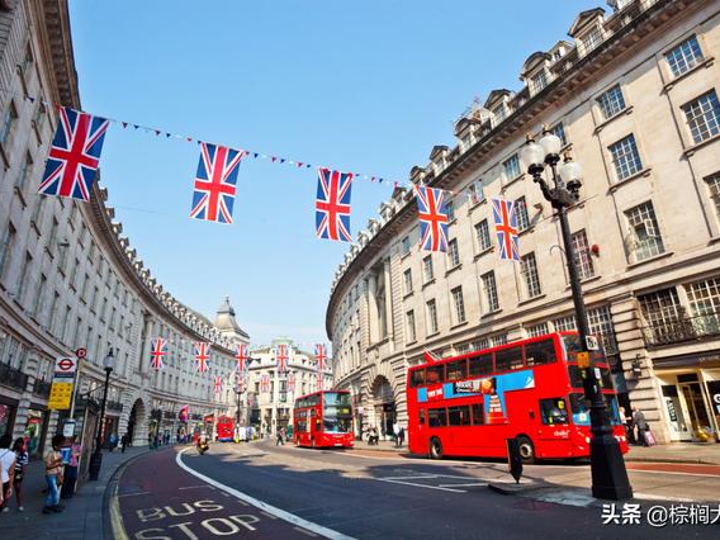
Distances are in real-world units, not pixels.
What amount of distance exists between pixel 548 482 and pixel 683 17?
67.1 feet

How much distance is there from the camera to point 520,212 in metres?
27.0

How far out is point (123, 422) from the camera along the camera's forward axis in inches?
1865

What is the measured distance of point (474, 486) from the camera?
36.9ft

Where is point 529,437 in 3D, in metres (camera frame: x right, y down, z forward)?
(6.14, 6.09, 16.69)

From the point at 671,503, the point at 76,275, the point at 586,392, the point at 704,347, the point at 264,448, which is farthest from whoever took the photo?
the point at 264,448

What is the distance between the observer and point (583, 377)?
934cm

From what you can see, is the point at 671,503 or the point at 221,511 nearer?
the point at 671,503

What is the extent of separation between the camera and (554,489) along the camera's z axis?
9.74 metres

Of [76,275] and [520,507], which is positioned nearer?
[520,507]

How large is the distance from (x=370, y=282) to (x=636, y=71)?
28912 millimetres

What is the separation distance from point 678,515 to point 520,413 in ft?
34.8

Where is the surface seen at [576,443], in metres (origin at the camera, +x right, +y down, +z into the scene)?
(7.11, 5.69, 15.13)

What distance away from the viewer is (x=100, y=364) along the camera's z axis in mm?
39121

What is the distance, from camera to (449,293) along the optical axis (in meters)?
32.0

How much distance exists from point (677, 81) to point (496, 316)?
1437cm

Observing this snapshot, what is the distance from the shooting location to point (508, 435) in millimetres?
17318

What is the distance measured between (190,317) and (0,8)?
64124 millimetres

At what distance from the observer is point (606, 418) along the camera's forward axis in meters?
8.97

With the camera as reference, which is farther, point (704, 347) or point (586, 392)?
point (704, 347)

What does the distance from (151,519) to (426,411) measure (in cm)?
1537

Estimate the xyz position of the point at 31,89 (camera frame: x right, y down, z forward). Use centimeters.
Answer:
(-1393, -766, 1960)

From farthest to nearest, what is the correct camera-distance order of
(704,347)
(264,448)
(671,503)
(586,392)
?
(264,448), (704,347), (586,392), (671,503)
